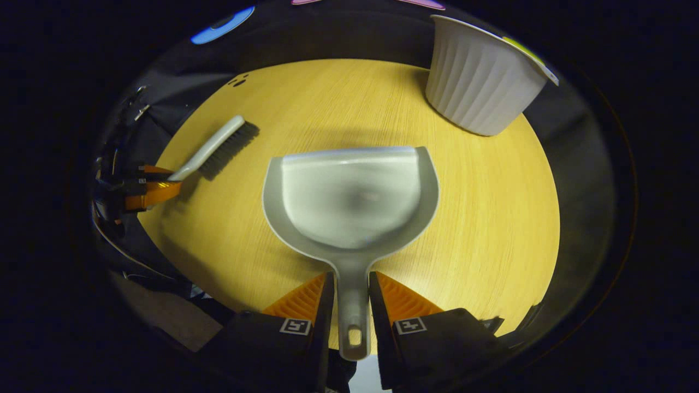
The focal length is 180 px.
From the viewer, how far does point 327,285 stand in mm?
121

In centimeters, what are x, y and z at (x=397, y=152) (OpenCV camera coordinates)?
(5.3, -6.2, 18.4)

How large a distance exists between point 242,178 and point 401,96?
0.336 metres

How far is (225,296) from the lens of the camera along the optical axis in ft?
0.616

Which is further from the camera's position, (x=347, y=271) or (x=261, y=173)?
(x=261, y=173)

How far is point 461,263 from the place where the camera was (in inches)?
7.13

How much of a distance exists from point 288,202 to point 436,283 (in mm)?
212

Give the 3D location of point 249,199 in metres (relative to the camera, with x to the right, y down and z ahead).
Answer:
(-0.154, -0.002, 0.235)

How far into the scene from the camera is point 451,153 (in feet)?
0.755

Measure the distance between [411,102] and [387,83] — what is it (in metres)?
0.088

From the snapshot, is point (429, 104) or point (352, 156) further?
point (429, 104)

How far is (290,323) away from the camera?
0.063 meters

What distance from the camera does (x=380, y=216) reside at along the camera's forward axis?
18.5cm

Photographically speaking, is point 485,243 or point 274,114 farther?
point 274,114

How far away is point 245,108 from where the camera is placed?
0.306 metres

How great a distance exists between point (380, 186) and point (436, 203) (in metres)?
0.064

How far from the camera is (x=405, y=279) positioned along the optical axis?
183 millimetres

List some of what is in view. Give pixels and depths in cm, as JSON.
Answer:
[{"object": "desktop", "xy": [492, 218], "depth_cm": 19.3}, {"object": "dustpan", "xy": [353, 199], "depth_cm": 19.0}]
